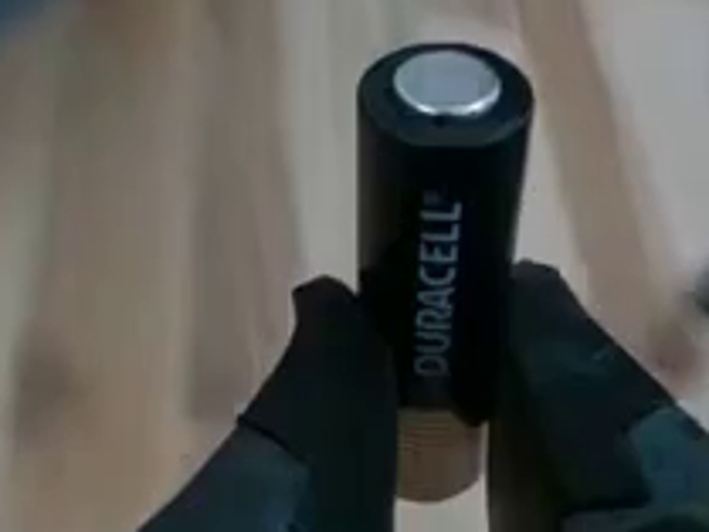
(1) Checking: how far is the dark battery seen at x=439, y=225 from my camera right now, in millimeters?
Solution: 86
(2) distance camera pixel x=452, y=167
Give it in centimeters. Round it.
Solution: 8
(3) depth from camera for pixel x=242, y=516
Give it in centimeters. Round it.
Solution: 6
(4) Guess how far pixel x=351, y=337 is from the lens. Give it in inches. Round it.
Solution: 4
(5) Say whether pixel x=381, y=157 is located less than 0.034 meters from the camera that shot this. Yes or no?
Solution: no
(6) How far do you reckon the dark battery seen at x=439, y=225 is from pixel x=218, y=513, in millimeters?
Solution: 31
